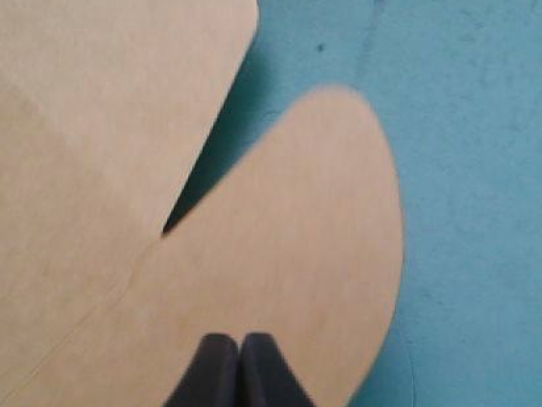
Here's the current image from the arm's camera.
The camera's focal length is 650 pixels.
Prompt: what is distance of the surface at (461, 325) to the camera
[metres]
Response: I'd estimate 0.287 m.

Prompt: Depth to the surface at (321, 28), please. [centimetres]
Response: Depth: 31.5 cm.

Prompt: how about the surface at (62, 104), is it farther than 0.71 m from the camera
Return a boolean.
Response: false

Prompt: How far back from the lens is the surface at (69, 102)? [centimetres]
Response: Somewhere near 30.9 cm.

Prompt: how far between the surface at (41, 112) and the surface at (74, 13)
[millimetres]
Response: approx 52 mm

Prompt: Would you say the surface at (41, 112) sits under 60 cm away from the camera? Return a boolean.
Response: true

